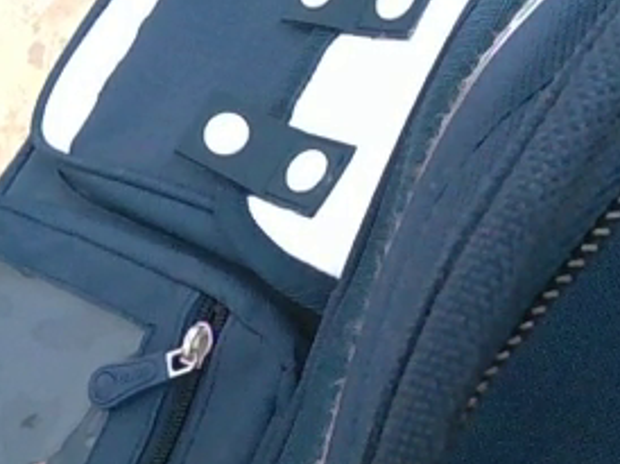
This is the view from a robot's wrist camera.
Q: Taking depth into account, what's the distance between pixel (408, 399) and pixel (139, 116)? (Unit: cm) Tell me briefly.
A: From pixel (408, 399) to pixel (139, 116) it is 25.4 centimeters.
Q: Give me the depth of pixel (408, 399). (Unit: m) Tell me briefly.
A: Pixel (408, 399) lies at roughly 0.066 meters from the camera.
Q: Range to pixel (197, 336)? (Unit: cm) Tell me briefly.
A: The distance from the camera to pixel (197, 336) is 26.3 centimeters.
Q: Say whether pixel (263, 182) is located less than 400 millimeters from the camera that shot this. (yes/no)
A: Yes
